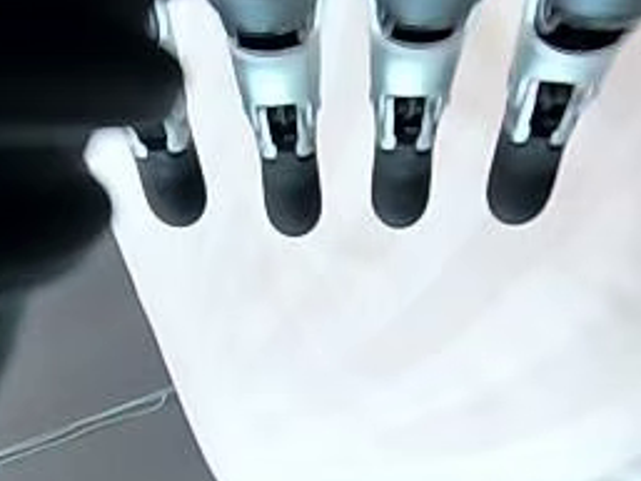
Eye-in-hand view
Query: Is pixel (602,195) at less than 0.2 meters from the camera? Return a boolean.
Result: false
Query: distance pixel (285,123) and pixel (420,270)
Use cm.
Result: Close to 22.8 centimeters.
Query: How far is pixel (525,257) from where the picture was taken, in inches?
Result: About 12.3 inches from the camera.
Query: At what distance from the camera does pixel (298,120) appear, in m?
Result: 0.170 meters.
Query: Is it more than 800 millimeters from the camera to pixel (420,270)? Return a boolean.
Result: false
